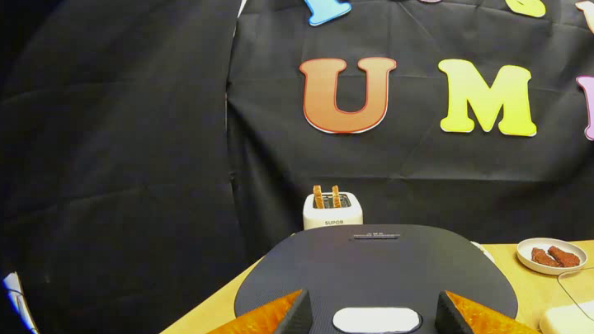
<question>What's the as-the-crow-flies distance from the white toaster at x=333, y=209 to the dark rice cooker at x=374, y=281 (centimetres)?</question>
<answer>35.2</answer>
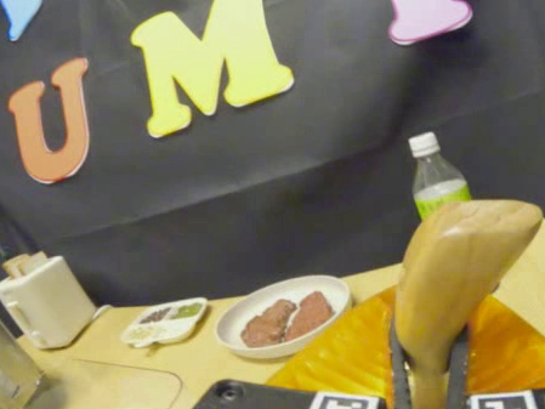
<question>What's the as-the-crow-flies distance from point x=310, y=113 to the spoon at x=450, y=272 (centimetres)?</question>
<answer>68.2</answer>
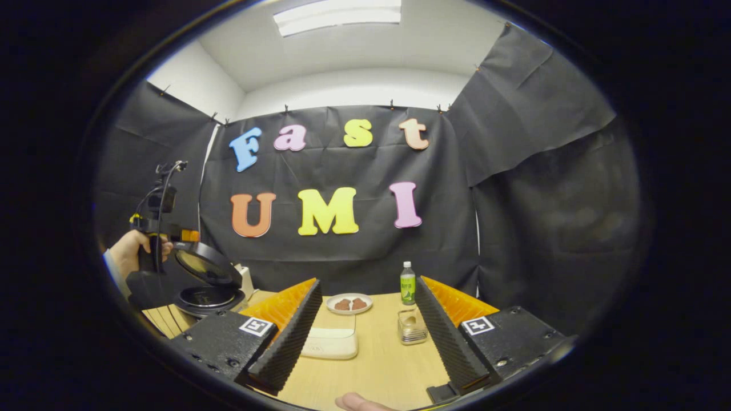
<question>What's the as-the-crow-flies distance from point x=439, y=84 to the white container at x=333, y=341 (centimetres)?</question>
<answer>244.4</answer>
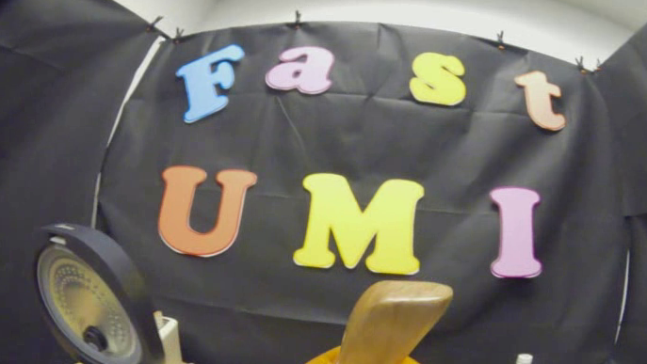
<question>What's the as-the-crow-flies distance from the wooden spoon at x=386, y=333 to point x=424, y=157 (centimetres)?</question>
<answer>88.2</answer>
